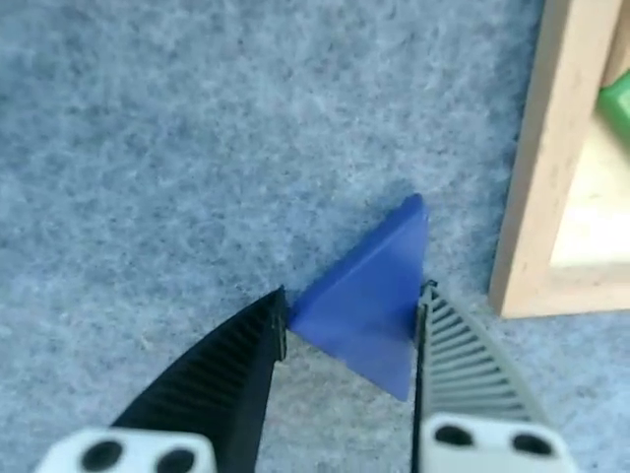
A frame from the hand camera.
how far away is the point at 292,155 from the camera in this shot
I'd estimate 3.8 in.
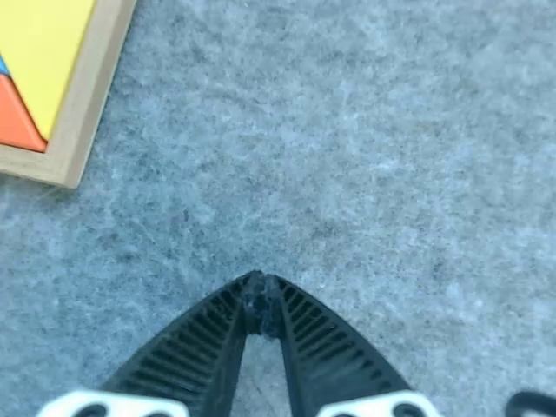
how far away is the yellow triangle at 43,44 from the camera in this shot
I'd estimate 5.6 in.
